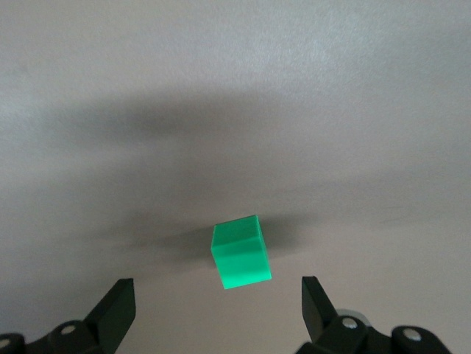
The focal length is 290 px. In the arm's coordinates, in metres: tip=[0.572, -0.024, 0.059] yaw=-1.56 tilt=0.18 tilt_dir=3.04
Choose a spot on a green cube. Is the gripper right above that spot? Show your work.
Green cube: at (240, 251)
Where the gripper would land: (221, 254)
Offset right in the picture: about 0.012 m
Offset up in the picture: about 0.002 m
Picture right, in the arm's axes = (cos(yaw), sin(yaw)) = (cos(-1.56), sin(-1.56)) = (0.011, -1.000)
Picture up, in the arm's axes = (-sin(yaw), cos(yaw)) = (1.000, 0.011)
Move = offset right * picture right + offset up * picture up = 0.012 * (0.011, -1.000) + 0.002 * (1.000, 0.011) = (0.002, -0.012) m
Goal = tip + move = (0.572, -0.024) + (0.002, -0.012) = (0.574, -0.036) m
Distance to move = sqrt(0.002^2 + (-0.012)^2) = 0.012 m
Lined up (within 0.02 m)? 0.012 < 0.02, so yes
